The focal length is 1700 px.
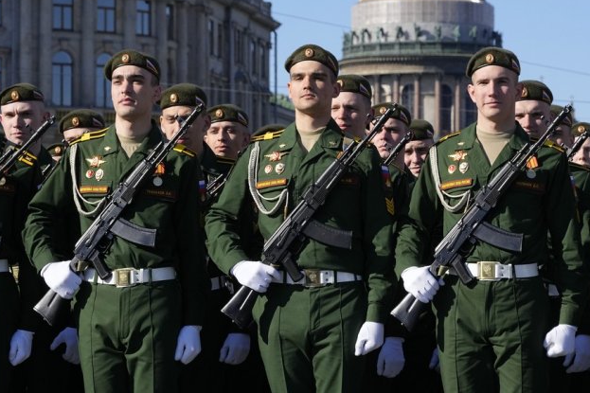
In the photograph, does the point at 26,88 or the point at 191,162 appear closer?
the point at 191,162

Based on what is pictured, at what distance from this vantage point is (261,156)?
10734 millimetres

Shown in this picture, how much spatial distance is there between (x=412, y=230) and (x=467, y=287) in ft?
2.00

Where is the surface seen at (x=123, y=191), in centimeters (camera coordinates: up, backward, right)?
(3, -1033, -104)

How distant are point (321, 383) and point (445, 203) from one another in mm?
1343

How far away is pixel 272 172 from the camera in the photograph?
10625 millimetres

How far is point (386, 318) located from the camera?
10.5 metres

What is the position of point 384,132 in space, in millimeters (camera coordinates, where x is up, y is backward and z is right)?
(502, -13268, 702)

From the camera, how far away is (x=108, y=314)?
33.7 feet

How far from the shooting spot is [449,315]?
33.7ft

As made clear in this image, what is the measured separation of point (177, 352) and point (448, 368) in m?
1.63

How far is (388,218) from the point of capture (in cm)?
1045

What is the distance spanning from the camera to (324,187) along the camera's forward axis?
10335mm

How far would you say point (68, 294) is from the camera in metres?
10.3

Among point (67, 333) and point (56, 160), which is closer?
point (67, 333)

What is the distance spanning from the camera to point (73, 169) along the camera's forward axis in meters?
10.7

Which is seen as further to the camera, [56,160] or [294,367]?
[56,160]

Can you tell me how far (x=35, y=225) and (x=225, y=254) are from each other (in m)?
1.21

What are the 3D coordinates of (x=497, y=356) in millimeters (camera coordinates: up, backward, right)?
(-953, -10126, 1207)

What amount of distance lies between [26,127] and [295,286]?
11.1 feet

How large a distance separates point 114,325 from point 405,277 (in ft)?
5.83
